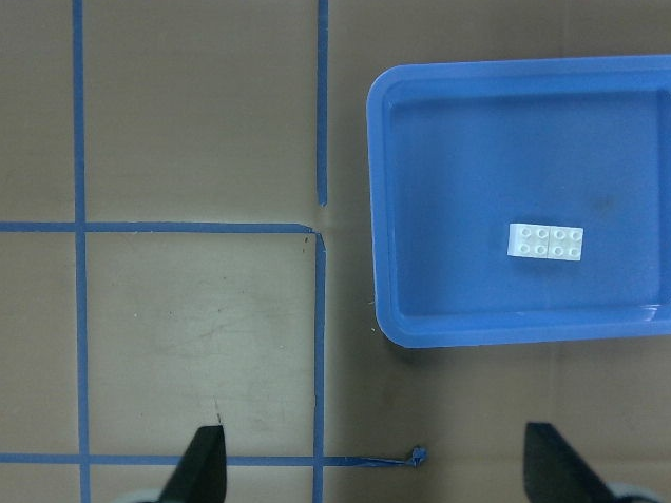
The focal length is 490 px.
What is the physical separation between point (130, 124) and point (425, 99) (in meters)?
0.294

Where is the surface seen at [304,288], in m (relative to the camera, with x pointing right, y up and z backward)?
(-0.032, -0.037, -0.496)

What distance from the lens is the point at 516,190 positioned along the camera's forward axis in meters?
0.492

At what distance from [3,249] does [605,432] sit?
0.643m

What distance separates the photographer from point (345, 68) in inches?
19.12

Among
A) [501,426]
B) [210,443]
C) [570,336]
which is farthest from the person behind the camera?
[501,426]

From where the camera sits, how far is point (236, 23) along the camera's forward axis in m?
0.483

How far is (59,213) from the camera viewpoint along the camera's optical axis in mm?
492

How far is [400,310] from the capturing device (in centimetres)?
49.7

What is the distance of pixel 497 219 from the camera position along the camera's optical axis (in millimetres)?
493

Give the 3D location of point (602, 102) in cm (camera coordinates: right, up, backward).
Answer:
(26.7, 14.9, -48.7)

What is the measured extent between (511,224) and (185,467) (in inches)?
16.87

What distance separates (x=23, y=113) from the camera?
1.598 ft

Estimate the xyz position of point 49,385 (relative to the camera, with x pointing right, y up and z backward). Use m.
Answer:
(-0.293, -0.137, -0.500)

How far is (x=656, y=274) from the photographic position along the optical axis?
496 millimetres

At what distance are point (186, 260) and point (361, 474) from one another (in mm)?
284

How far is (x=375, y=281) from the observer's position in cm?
46.7

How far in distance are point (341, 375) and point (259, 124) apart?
0.267 metres

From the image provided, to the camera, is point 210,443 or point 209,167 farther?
point 209,167

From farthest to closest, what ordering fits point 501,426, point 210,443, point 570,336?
point 501,426 > point 570,336 > point 210,443

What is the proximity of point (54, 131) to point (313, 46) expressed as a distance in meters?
0.271

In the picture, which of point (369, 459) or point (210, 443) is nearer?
point (210, 443)

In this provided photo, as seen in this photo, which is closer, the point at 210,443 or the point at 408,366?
the point at 210,443
